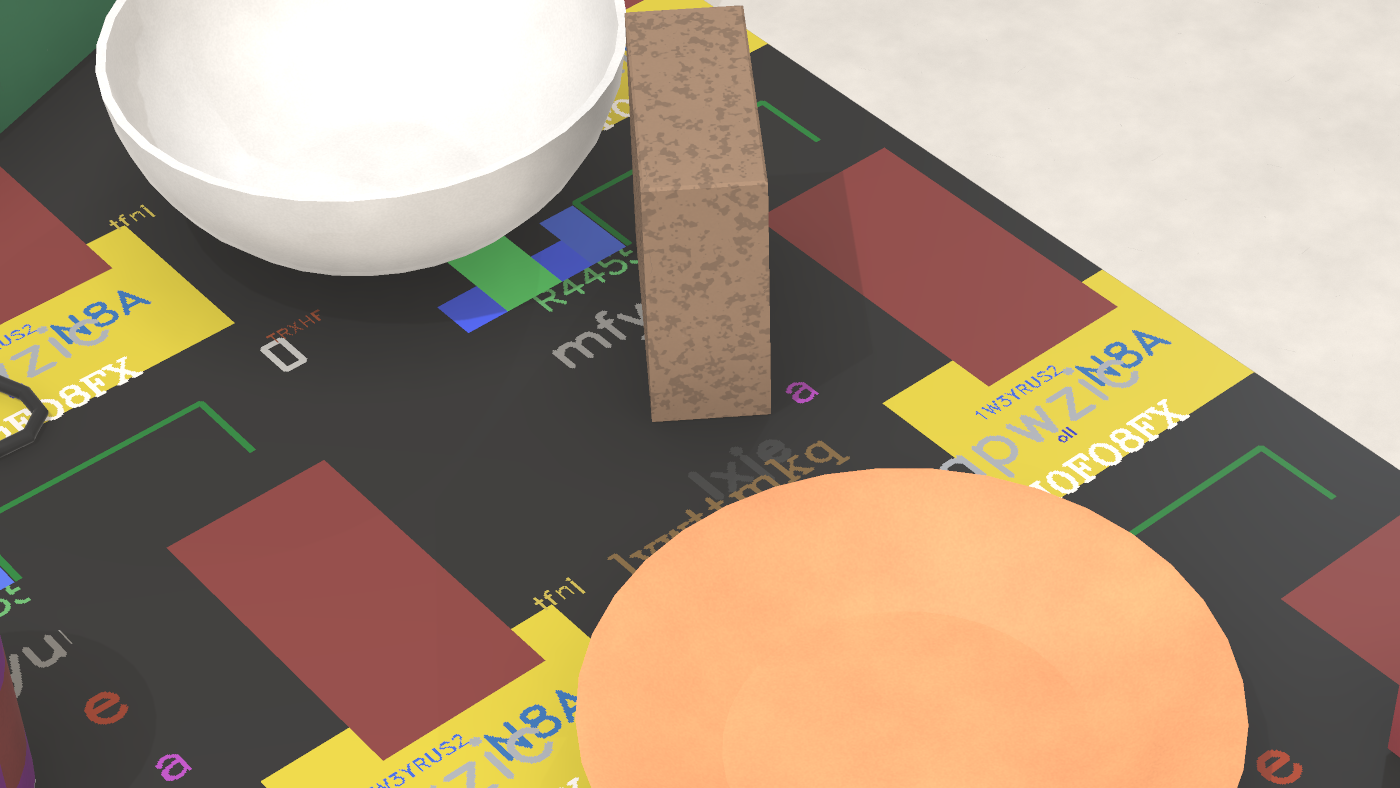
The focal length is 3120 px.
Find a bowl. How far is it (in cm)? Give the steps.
Position in the image: (360, 118)
Opposite edges: (119, 137), (598, 137)
Apparent span = 598 − 119 = 479 px
True span ≈ 14.2 cm
Depth = focal length × true span ÷ apparent span = 3120 × 14.2 ÷ 479 = 92.5 cm
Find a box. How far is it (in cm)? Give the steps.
Position in the image: (699, 213)
Opposite edges: (635, 216), (767, 210)
Apparent span = √((767 − 635)² + (216 − 210)²) = 132 px
True span ≈ 3.7 cm
Depth = focal length × true span ÷ apparent span = 3120 × 3.7 ÷ 132 = 87.5 cm
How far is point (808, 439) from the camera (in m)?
0.910
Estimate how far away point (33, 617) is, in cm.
86.5
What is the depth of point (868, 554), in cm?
85.9
